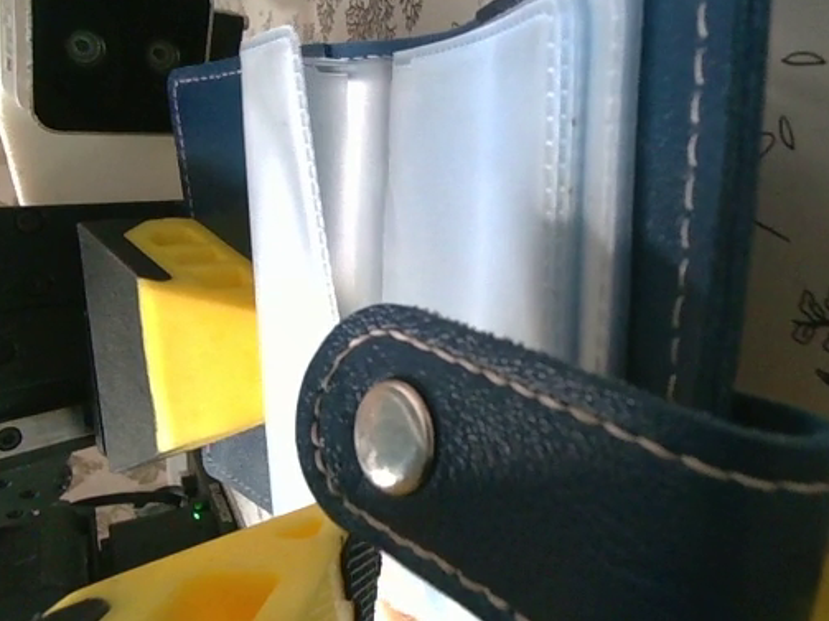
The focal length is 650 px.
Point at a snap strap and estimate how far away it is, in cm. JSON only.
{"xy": [393, 435], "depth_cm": 5.6}
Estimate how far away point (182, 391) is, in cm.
12.4
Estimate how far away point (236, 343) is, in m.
0.123
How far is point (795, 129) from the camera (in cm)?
7.2
